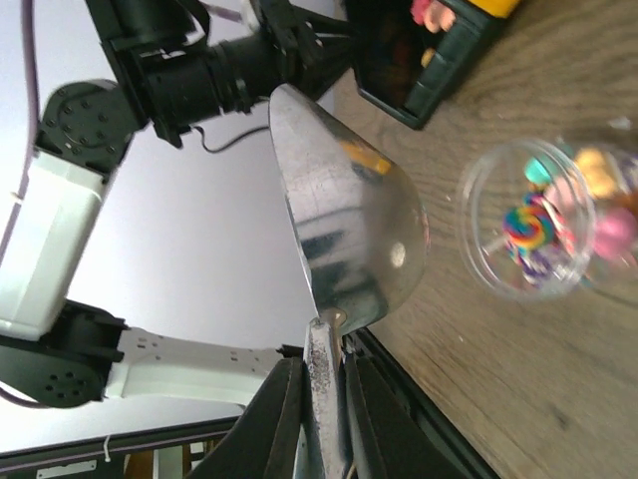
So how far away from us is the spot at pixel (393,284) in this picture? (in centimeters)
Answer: 10.5 cm
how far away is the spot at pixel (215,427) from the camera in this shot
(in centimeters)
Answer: 80.9 cm
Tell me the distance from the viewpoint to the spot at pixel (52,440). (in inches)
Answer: 29.2 in
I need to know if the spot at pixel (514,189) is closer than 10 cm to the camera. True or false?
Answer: false
